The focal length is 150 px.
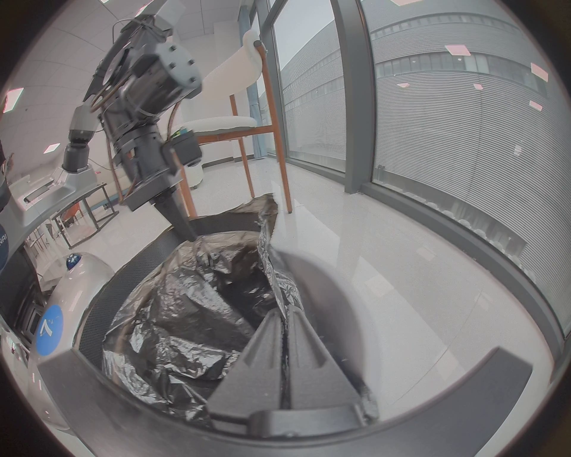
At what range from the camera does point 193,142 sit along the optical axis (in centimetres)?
14.7

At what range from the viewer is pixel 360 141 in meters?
0.702

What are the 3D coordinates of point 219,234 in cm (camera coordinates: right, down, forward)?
(-8.3, 0.7, 18.6)

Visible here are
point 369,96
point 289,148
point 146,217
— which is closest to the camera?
point 369,96

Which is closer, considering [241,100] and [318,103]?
[318,103]

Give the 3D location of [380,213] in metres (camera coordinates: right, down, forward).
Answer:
(0.450, -0.074, 0.655)

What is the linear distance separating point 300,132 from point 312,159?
1.113ft

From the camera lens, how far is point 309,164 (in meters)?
1.372

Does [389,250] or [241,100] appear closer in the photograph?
[389,250]

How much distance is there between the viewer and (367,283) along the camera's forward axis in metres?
0.372

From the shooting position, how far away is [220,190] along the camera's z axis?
1.170 m

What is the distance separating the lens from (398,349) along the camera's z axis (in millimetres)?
217

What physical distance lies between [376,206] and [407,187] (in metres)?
0.191

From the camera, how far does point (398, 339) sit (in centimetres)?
23.5

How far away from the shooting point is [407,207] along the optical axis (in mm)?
595

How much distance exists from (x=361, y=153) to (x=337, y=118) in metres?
0.402

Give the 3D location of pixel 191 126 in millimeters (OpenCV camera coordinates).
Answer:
(-256, -282, 334)

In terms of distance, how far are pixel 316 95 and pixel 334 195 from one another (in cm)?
90.7

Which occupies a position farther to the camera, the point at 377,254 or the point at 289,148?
the point at 289,148

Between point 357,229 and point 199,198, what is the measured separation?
3.645ft

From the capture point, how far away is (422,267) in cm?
37.0

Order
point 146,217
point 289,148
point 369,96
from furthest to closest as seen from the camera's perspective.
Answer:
point 289,148 → point 146,217 → point 369,96

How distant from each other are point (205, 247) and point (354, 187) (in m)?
0.871
